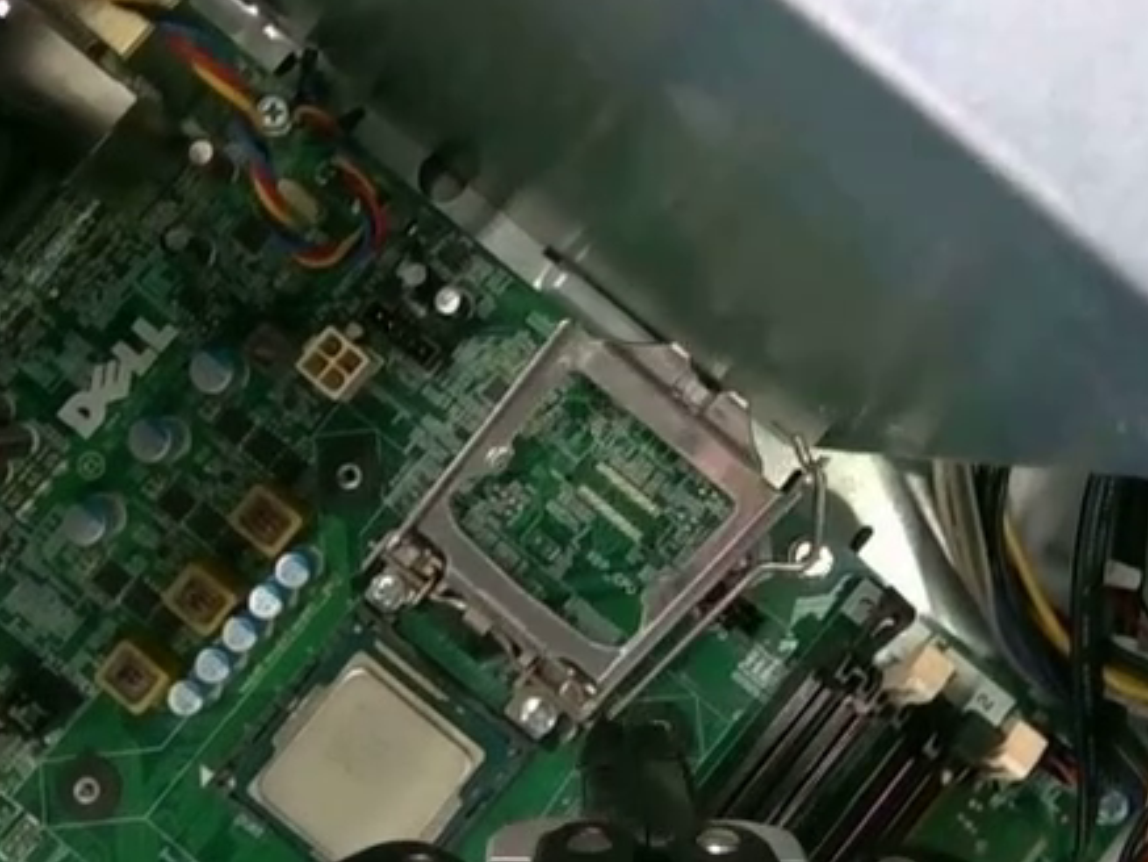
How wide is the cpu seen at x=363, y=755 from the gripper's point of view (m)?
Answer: roughly 0.035 meters
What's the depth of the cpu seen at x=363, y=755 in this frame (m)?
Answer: roughly 0.188 meters
